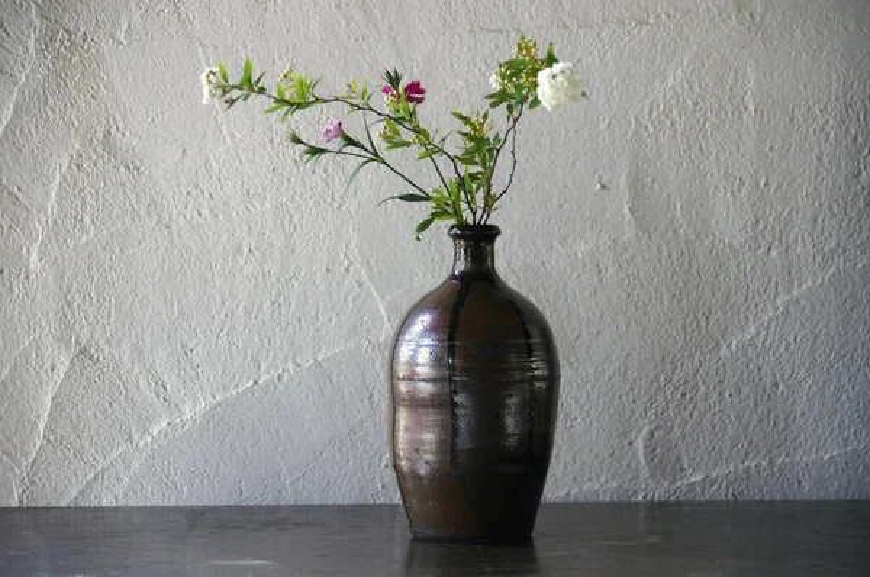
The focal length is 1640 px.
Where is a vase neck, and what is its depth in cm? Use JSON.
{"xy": [474, 250], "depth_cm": 145.2}
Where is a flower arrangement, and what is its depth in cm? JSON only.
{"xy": [408, 129], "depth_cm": 151.3}
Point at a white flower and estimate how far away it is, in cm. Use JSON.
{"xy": [558, 86], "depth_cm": 134.4}
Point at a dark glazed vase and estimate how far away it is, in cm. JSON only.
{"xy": [471, 402], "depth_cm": 140.0}
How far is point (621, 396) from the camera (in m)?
1.651
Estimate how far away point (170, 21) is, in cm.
166.9
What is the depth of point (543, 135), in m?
1.664
